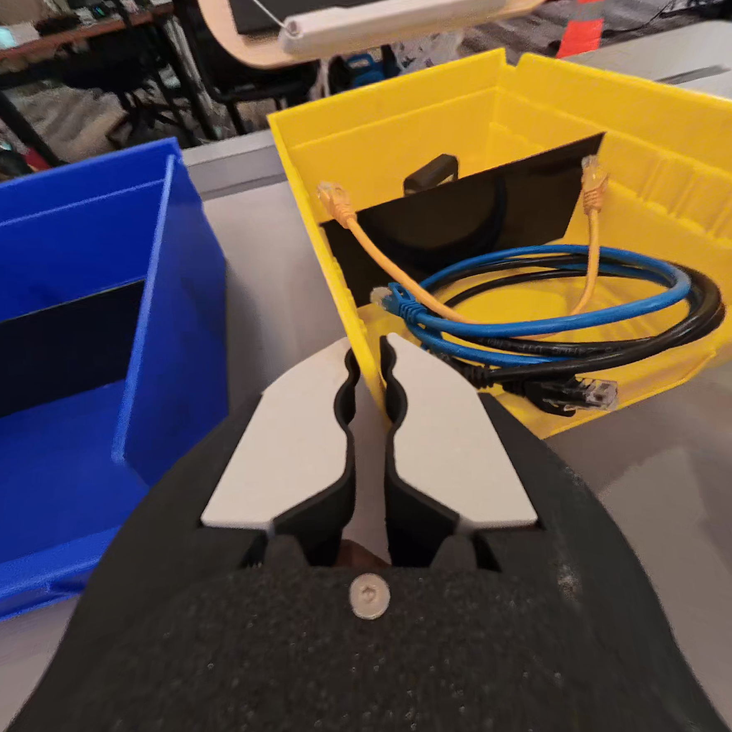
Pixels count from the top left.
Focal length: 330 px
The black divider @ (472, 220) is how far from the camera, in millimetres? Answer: 228 millimetres.
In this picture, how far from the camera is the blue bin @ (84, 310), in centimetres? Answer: 21.1 centimetres.
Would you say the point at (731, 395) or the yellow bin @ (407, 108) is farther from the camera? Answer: The yellow bin @ (407, 108).
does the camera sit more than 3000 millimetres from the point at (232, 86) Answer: No.
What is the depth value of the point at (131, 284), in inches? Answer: 8.1 inches.
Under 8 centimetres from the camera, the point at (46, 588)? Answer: No.
